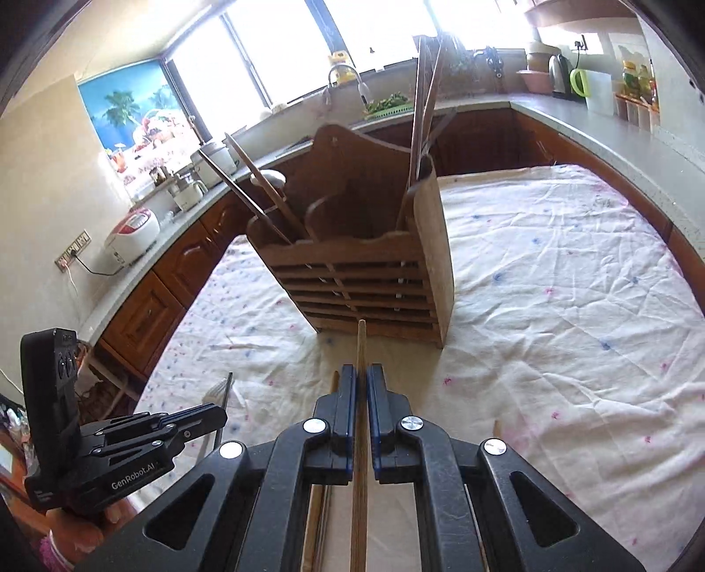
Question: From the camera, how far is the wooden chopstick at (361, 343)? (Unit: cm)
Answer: 14.2

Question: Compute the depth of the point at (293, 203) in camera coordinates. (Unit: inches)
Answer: 9.4

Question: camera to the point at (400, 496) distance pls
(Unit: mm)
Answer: 151

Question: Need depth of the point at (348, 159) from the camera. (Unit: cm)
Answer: 19.1

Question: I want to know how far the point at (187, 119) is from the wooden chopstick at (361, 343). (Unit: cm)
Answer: 256.6

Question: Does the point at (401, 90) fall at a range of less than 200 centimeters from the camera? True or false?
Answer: True.

